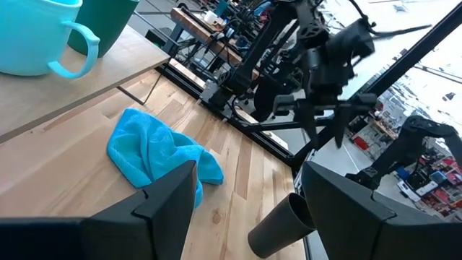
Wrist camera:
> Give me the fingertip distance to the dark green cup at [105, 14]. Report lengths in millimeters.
310 millimetres
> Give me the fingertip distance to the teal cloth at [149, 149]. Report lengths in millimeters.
375 millimetres
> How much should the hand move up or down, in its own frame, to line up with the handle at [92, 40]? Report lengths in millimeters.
up 62 millimetres
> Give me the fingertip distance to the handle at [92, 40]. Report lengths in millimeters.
213 millimetres
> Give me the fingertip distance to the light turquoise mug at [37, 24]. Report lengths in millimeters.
235 millimetres
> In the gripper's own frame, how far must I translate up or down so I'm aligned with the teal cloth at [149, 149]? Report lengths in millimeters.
down 127 millimetres
